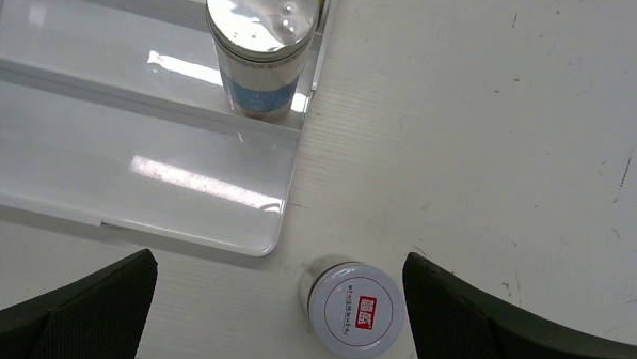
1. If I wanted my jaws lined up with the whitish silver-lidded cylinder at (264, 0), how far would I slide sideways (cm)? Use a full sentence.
To line the gripper up with the whitish silver-lidded cylinder at (264, 0), it needs to move 1.0 centimeters to the left.
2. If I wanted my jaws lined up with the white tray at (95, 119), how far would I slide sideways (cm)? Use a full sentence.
To line the gripper up with the white tray at (95, 119), it needs to move 16.2 centimeters to the left.
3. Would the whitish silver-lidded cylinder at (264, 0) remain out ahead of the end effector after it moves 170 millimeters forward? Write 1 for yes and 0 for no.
0
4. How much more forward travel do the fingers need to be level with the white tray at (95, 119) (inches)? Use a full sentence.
Measured along the approach axis, the fingertips are short of the white tray at (95, 119) by 7.8 inches.
